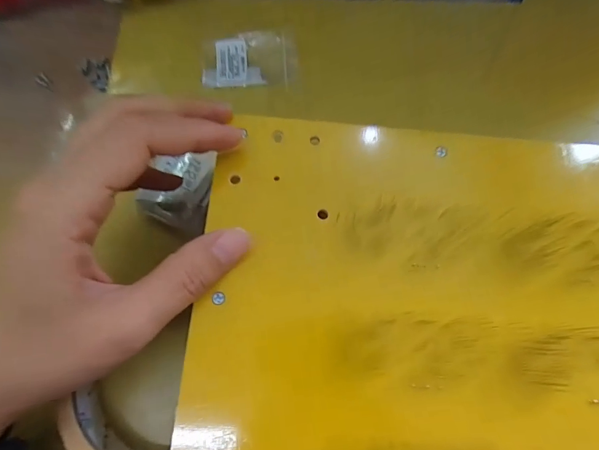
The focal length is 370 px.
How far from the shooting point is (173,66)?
25.1 cm

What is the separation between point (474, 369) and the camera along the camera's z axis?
14.9cm

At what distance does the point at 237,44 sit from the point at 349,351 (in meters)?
0.210

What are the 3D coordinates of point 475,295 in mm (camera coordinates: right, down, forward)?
(74, 30, 158)

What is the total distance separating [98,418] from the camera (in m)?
0.182

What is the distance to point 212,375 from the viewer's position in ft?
0.467

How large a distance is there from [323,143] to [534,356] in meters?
0.127

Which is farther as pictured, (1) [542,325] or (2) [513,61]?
(2) [513,61]

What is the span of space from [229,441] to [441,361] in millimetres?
88

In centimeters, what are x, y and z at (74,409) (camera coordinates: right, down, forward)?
(-10.7, 8.7, 17.0)

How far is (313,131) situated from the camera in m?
0.179

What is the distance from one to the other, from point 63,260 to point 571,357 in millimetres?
195

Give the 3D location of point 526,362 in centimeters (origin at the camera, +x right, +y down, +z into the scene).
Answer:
(9.2, 5.6, 15.1)

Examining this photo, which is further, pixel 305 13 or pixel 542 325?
pixel 305 13

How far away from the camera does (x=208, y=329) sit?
0.483 feet

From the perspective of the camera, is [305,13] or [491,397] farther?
[305,13]

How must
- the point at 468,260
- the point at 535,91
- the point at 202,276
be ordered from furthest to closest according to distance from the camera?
1. the point at 535,91
2. the point at 468,260
3. the point at 202,276

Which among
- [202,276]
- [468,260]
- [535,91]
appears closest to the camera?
[202,276]

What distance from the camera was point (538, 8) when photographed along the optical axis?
10.57 inches

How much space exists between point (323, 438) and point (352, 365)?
29 millimetres

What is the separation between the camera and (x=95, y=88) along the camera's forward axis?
25.2 centimetres

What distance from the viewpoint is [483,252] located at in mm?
162
